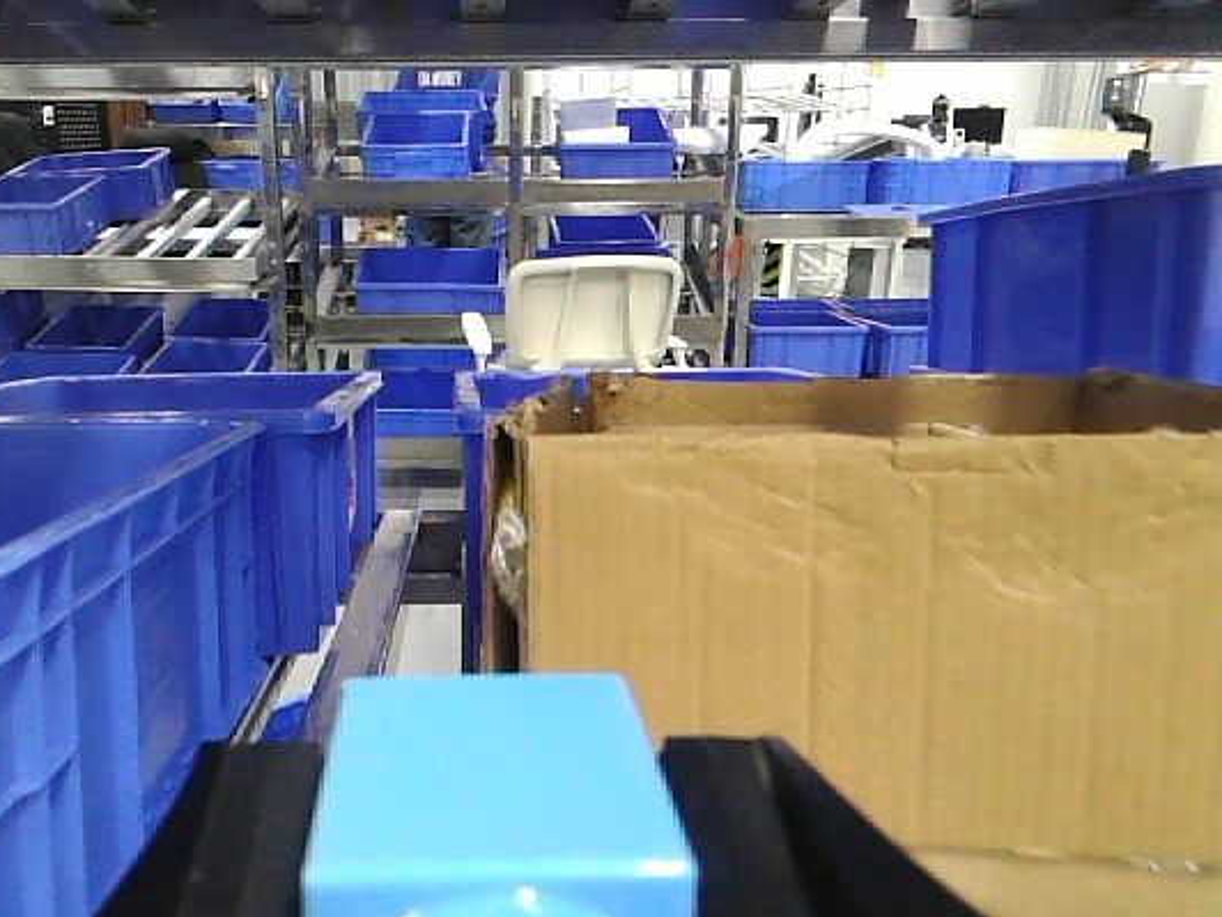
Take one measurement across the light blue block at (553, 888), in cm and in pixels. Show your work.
True span: about 3.1 cm
Edges: (302, 888), (697, 888)
Apparent span = 697 - 302 = 395 px
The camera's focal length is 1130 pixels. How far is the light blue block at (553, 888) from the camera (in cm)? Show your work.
Distance = focal length * true span / apparent span = 1130 * 3.1 / 395 = 8.9 cm
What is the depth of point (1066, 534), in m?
0.403
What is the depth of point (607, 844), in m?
0.091
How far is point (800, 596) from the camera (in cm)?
42.4
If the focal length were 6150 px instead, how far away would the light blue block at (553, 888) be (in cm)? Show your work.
Distance = focal length * true span / apparent span = 6150 * 3.1 / 395 = 48.3 cm
